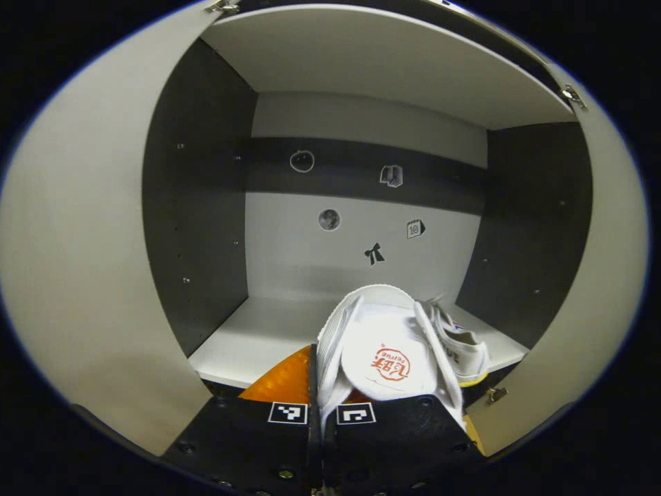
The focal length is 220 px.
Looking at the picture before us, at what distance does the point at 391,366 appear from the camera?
0.105 meters

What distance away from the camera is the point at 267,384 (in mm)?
90

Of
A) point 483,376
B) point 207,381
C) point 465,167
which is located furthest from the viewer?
point 465,167

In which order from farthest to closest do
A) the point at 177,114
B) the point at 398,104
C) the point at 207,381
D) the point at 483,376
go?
the point at 398,104, the point at 207,381, the point at 483,376, the point at 177,114

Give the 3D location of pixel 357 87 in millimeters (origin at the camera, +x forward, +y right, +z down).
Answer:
(278, 45, -310)

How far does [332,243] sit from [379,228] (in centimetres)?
9.4

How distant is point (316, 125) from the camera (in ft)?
1.064

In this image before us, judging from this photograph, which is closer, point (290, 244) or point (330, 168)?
point (330, 168)

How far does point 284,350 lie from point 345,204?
286mm

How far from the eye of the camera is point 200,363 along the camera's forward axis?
189 mm

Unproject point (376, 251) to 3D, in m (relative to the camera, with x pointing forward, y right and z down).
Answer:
(0.417, 0.088, 0.008)

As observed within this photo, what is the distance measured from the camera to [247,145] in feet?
1.069

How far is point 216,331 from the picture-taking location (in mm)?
273

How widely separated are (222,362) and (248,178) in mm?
334

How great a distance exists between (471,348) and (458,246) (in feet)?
1.023

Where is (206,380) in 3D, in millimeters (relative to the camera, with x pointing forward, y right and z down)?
(176, -141, 170)

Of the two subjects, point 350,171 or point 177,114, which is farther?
point 350,171

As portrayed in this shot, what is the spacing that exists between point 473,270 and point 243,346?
1.526 feet

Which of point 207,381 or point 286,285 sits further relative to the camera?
point 286,285

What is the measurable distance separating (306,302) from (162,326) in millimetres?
328

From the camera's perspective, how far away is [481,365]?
0.487 ft

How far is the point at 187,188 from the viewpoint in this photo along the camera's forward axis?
0.585 feet

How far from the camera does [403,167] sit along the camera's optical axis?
35.4 cm
